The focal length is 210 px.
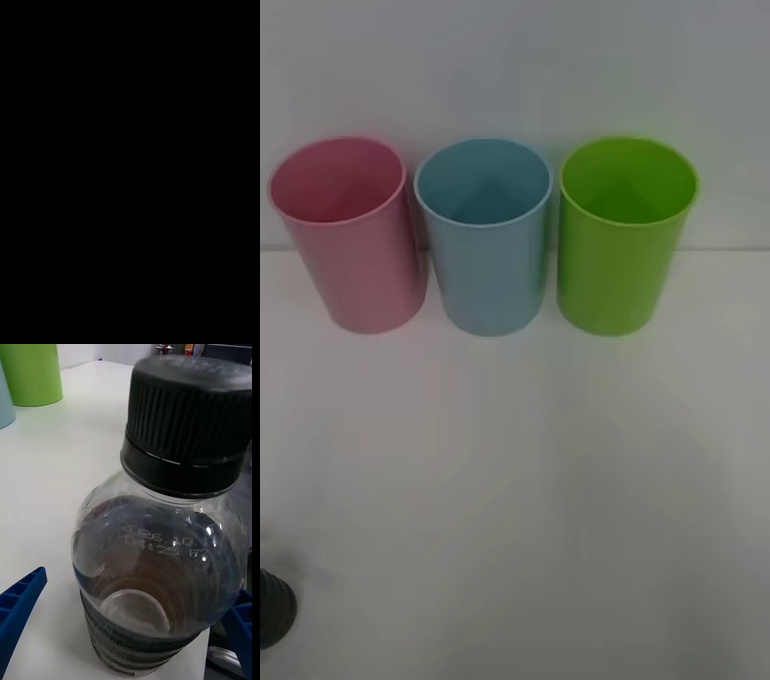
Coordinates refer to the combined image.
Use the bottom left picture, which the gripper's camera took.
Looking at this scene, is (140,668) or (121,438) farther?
(121,438)

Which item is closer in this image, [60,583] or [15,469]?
[60,583]

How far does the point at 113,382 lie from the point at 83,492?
0.54 meters

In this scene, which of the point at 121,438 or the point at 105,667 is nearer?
the point at 105,667

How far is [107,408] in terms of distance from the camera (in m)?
0.50

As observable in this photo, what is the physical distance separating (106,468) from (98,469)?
0.038 ft

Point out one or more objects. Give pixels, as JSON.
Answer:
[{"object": "bottle", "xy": [157, 554]}]

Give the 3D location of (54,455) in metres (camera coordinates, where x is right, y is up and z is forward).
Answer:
(-0.121, 0.097, 0.347)

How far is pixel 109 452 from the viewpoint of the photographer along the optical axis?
0.36 metres

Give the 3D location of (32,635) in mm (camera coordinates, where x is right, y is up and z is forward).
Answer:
(-73, -97, 162)

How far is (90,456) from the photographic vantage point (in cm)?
34.7

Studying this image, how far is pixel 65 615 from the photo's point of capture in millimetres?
173

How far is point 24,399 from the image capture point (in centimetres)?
47.3

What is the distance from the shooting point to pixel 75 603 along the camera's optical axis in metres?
0.18

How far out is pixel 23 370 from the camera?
1.424ft

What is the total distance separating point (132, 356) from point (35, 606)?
4.491 feet

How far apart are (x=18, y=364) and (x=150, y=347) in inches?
49.16

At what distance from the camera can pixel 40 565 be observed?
0.20m
